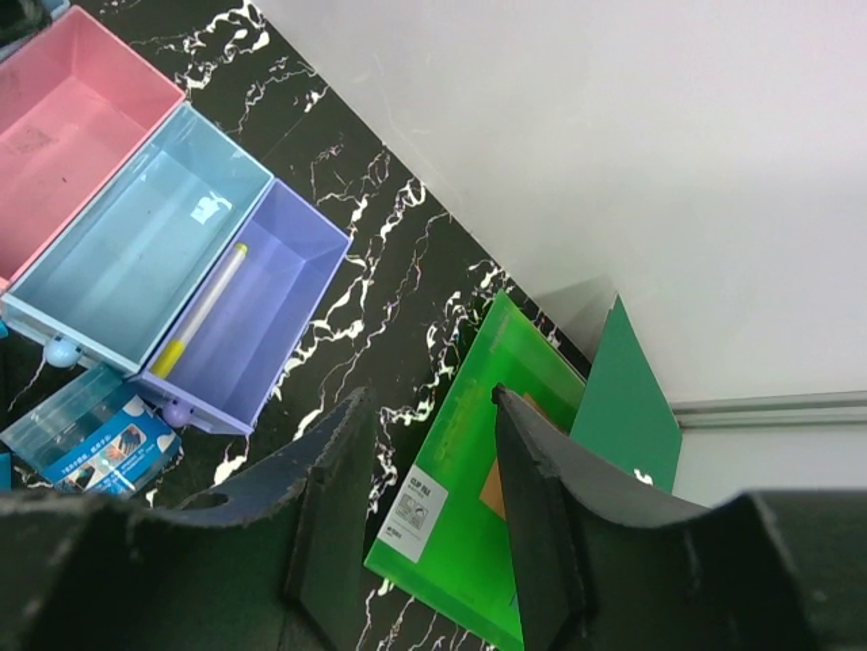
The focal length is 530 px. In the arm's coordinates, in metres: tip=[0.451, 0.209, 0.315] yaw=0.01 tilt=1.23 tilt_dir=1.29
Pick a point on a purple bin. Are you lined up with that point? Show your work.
Purple bin: pixel (224, 376)
Going straight down, the gripper lands at: (175, 444)
Offset right in the image ≈ 0.030 m
Offset up in the image ≈ 0.052 m
Image right, in the arm's axes = (cos(yaw), sin(yaw)) = (cos(0.01), sin(0.01)) = (1.000, 0.010)
Image up, in the arm's axes = (-sin(yaw), cos(yaw)) = (-0.010, 1.000)
Move = offset right × image right + offset up × image up = 0.030 × (1.000, 0.010) + 0.052 × (-0.010, 1.000) = (0.029, 0.052) m
Target = tip + move = (0.451, 0.209) + (0.029, 0.052) = (0.480, 0.261) m
Length of the move = √(0.029² + 0.052²) = 0.060 m
Lined up (within 0.02 m)? 0.060 ≥ 0.02, so no
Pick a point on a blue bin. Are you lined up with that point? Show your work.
Blue bin: pixel (106, 290)
Going straight down, the gripper lands at: (175, 444)
Offset right in the image ≈ -0.056 m
Offset up in the image ≈ 0.102 m
Image right, in the arm's axes = (cos(yaw), sin(yaw)) = (cos(0.01), sin(0.01)) = (1.000, 0.010)
Image up, in the arm's axes = (-sin(yaw), cos(yaw)) = (-0.010, 1.000)
Move = offset right × image right + offset up × image up = -0.056 × (1.000, 0.010) + 0.102 × (-0.010, 1.000) = (-0.057, 0.101) m
Target = tip + move = (0.451, 0.209) + (-0.057, 0.101) = (0.394, 0.310) m
Length of the move = √((-0.057)² + 0.101²) = 0.116 m
Lined up (within 0.02 m)? 0.116 ≥ 0.02, so no
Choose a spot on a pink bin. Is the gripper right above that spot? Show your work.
Pink bin: pixel (83, 101)
Going straight down, the gripper lands at: (175, 444)
Offset right in the image ≈ -0.089 m
Offset up in the image ≈ 0.236 m
Image right, in the arm's axes = (cos(yaw), sin(yaw)) = (cos(0.01), sin(0.01)) = (1.000, 0.010)
Image up, in the arm's axes = (-sin(yaw), cos(yaw)) = (-0.010, 1.000)
Move = offset right × image right + offset up × image up = -0.089 × (1.000, 0.010) + 0.236 × (-0.010, 1.000) = (-0.091, 0.235) m
Target = tip + move = (0.451, 0.209) + (-0.091, 0.235) = (0.360, 0.444) m
Length of the move = √((-0.091)² + 0.235²) = 0.252 m
Lined up (within 0.02 m)? 0.252 ≥ 0.02, so no
